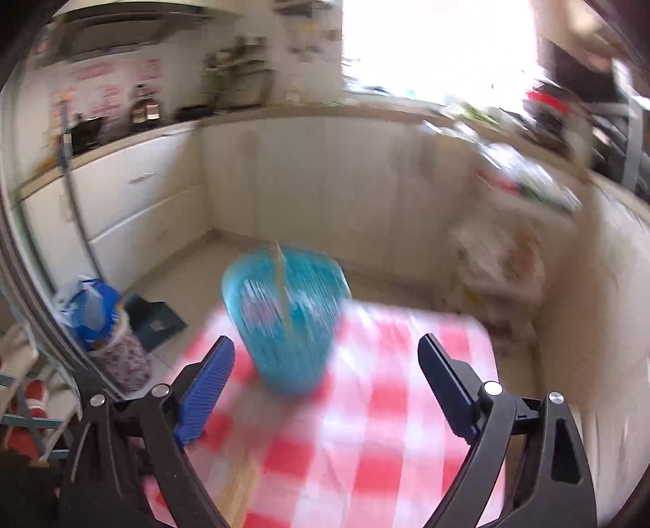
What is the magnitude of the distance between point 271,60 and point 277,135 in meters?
0.847

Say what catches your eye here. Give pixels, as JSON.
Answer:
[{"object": "holder", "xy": [284, 317]}, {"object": "pale chopstick", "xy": [281, 280]}]

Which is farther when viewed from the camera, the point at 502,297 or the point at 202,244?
the point at 202,244

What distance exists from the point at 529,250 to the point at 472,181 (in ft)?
1.111

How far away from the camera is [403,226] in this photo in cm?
100.3

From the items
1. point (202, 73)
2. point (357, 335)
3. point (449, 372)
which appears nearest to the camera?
point (449, 372)

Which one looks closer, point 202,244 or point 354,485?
point 354,485

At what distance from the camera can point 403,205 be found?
953 mm

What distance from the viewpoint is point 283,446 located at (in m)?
0.255

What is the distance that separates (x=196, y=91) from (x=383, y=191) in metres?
1.674

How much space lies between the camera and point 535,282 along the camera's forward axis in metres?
0.650

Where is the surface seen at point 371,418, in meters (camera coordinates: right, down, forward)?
(0.059, 0.194, 0.290)

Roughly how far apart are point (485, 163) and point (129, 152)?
141.8 centimetres

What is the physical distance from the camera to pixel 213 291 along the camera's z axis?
113.5 cm

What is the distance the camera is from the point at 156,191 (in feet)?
3.379

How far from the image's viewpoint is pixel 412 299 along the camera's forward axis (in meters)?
1.099

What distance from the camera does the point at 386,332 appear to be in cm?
41.6

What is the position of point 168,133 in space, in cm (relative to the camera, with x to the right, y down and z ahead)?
(-81.8, -71.9, 95.2)
